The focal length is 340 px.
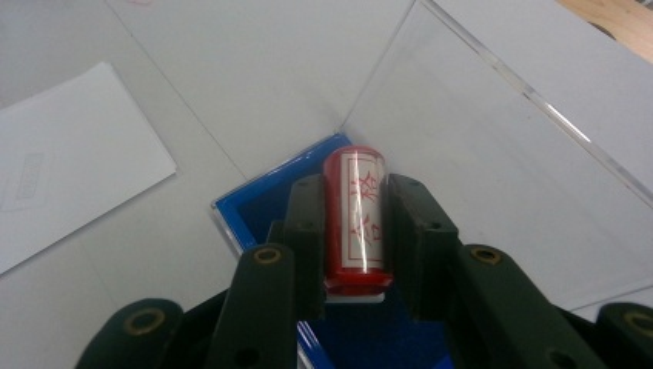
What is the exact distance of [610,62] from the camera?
259 mm

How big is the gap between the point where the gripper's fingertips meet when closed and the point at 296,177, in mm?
76

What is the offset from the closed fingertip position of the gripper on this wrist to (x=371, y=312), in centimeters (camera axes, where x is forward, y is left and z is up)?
(4.5, -1.3, -5.4)

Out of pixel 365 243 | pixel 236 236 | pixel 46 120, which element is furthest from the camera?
pixel 46 120

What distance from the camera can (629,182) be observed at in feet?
0.695

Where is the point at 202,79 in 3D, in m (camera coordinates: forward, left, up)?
(0.229, 0.085, 0.072)

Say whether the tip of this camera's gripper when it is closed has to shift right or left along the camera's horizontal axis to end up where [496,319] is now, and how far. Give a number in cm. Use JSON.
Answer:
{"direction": "right", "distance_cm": 1.9}

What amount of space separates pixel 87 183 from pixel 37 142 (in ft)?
0.151

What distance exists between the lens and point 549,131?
22.5 cm

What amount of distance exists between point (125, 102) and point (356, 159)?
189mm

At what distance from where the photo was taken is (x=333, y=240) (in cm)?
9.0

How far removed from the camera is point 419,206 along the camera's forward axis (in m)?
0.083

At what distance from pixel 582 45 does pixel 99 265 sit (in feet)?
1.213

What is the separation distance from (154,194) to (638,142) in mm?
316

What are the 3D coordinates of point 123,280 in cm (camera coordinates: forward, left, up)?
(17.2, 10.4, -5.0)

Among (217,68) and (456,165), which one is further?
(217,68)

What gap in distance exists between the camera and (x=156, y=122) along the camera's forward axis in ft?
0.698

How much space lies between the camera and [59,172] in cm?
19.3

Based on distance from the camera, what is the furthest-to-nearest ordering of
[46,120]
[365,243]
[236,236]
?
[46,120] → [236,236] → [365,243]

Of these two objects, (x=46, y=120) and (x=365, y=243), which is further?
(x=46, y=120)

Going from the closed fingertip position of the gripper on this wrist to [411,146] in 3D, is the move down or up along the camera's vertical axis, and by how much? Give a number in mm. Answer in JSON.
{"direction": "up", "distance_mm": 30}

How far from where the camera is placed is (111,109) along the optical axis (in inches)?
8.38

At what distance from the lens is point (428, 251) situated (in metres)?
0.074

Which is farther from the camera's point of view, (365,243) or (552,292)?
(552,292)

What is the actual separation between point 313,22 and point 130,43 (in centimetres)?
13.5

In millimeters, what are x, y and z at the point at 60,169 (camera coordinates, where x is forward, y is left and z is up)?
(194, 155, 8)
